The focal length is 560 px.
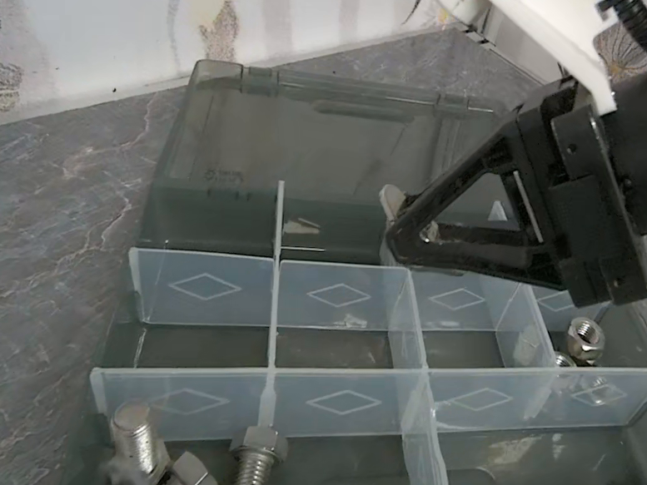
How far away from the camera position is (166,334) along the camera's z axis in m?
0.333

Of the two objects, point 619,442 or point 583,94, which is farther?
point 619,442

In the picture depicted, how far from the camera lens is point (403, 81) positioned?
56.8 centimetres

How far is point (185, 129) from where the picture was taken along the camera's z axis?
1.431 ft

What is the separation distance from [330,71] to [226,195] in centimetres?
25.6

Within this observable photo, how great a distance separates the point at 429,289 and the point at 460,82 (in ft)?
1.113

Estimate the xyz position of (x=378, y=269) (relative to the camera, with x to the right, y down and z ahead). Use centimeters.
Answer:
(3.2, 1.3, 30.5)

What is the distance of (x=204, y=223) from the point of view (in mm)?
370

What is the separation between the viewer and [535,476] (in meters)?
0.298

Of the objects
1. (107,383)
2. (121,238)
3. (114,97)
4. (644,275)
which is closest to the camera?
(644,275)

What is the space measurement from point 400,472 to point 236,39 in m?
0.410

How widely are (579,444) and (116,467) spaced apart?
0.775 ft

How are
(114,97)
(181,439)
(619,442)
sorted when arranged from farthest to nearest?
(114,97)
(619,442)
(181,439)

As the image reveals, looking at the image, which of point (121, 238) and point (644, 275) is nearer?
point (644, 275)

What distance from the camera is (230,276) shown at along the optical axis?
309 millimetres

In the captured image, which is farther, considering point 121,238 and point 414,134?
point 414,134

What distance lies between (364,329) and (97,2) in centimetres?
32.3

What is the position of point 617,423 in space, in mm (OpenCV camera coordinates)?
(176, 101, 317)

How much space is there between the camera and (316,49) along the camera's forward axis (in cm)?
61.6

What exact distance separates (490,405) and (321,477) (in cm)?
9.1

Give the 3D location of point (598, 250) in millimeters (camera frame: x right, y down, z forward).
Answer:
(90, 3, 170)

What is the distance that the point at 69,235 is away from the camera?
1.231ft

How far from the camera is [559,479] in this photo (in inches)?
11.69
